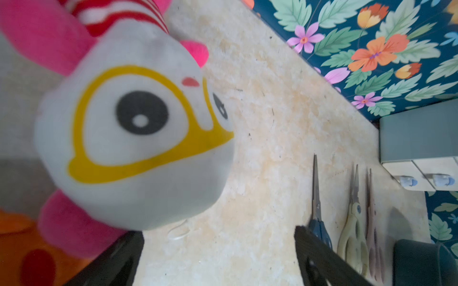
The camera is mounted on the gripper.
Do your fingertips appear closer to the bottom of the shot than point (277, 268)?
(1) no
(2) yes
1
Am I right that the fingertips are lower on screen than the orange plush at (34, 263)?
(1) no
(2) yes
1
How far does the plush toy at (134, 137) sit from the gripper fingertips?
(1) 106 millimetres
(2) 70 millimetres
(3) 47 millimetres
2
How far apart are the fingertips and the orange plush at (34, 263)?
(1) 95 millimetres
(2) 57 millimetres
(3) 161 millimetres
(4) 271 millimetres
1
